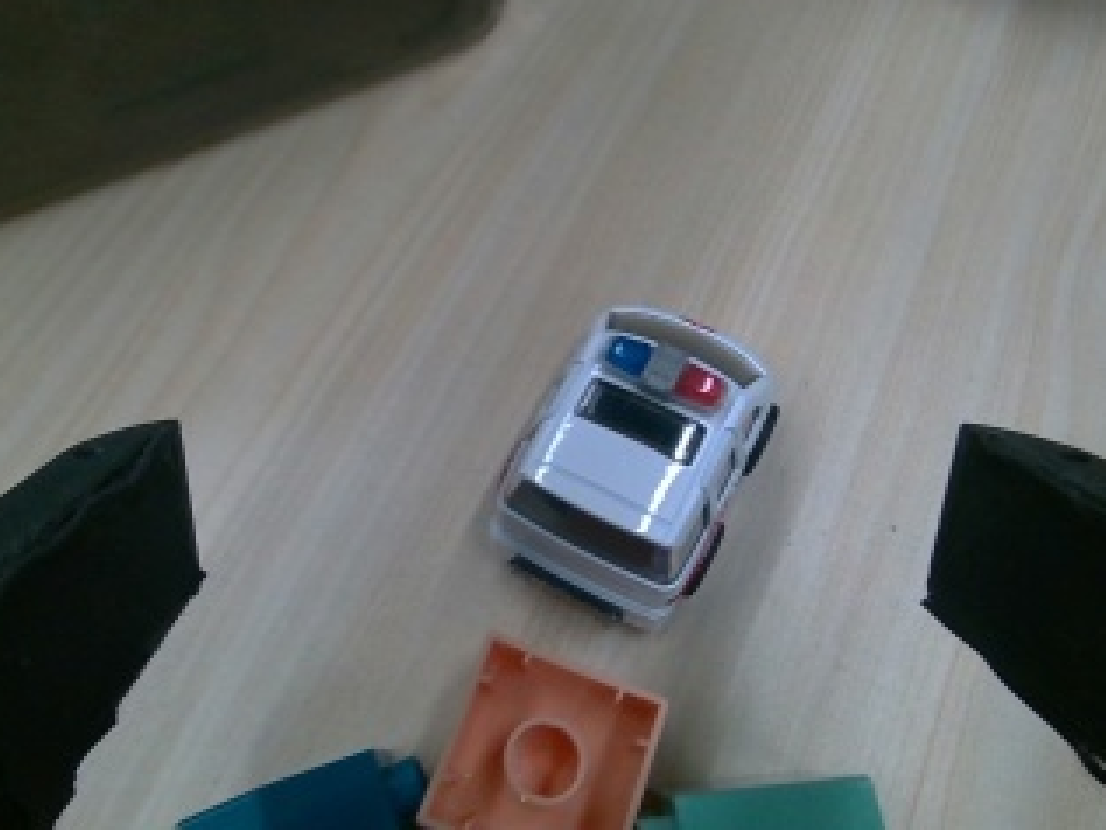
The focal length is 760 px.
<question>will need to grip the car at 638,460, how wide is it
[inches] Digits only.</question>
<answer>1.5</answer>
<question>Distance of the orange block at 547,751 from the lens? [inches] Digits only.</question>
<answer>4.9</answer>
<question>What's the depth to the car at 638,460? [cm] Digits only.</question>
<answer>13.2</answer>
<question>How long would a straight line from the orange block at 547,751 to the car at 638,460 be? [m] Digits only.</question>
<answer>0.051</answer>
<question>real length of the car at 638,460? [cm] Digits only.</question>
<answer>5.5</answer>
